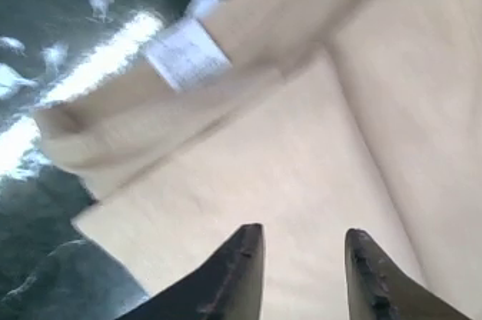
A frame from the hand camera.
which direction does the white label need to be dragged to reach the tan cloth at pixel (381, 109), right or left?
right
To head to the tan cloth at pixel (381, 109), should the white label move down or up in the image?
down
Is the white label narrower than 2 cm or not? Reply YES or NO.
NO
